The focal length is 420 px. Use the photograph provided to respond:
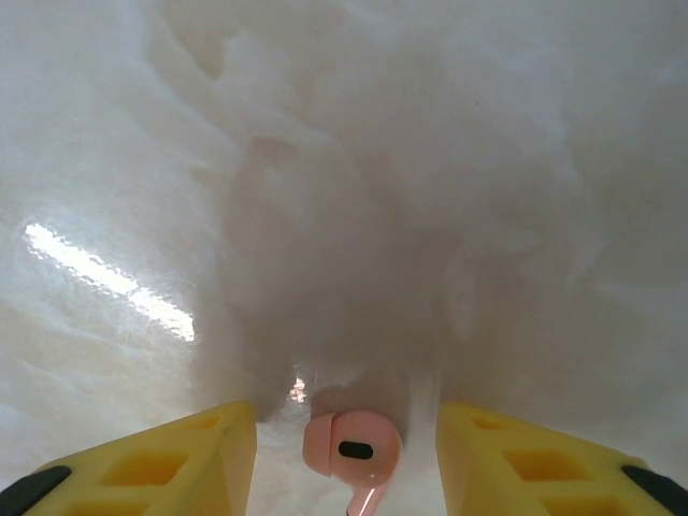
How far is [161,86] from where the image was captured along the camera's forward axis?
74 millimetres

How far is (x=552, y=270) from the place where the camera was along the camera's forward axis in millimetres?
84

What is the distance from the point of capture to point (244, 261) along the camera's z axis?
85 millimetres

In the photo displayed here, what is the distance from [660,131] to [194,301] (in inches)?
3.70

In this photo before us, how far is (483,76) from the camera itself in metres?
0.07

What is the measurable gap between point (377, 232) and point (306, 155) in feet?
0.07

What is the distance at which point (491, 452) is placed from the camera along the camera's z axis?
0.07 metres

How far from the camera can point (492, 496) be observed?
2.41 inches

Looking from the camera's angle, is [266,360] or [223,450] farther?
[266,360]

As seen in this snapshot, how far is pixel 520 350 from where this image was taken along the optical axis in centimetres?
9.0

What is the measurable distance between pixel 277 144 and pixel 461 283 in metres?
0.04

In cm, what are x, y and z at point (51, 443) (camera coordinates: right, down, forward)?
(-7.1, 4.4, 10.1)

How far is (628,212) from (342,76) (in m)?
0.06

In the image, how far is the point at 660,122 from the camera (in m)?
0.07

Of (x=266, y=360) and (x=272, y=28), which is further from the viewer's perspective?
(x=266, y=360)

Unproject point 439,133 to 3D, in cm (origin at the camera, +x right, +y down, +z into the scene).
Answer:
(1.7, -2.3, 7.6)
